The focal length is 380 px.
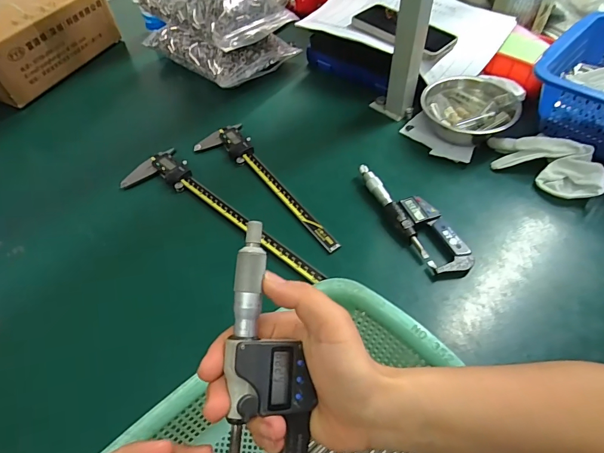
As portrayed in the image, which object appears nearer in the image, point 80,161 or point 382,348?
point 382,348

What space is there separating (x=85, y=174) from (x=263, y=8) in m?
0.392

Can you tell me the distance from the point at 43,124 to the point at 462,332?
2.504 feet

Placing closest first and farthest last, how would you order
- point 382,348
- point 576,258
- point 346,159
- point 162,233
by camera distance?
point 382,348, point 576,258, point 162,233, point 346,159

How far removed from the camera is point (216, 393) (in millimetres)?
212

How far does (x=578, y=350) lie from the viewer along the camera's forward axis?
370 mm

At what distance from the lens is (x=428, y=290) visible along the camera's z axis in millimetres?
412

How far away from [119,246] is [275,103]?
34.0 cm

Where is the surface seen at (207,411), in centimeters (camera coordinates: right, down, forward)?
(-5.0, 9.9, 20.5)

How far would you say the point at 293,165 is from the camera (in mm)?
558

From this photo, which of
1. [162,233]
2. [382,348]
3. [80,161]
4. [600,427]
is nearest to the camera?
[600,427]

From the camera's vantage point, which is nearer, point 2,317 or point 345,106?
point 2,317

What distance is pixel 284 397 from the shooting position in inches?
8.72

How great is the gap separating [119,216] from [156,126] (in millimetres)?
220

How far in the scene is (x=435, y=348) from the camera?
0.296m

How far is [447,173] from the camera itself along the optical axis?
514mm

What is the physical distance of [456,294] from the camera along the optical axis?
0.411 m

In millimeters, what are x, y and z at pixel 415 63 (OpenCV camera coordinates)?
(158, -227, 532)

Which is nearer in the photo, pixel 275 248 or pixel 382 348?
pixel 382 348

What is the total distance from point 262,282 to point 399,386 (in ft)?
0.319

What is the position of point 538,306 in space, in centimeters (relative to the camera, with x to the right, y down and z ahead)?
(24.3, 8.2, 39.2)

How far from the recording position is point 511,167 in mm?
508

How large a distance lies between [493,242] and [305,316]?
0.322 m
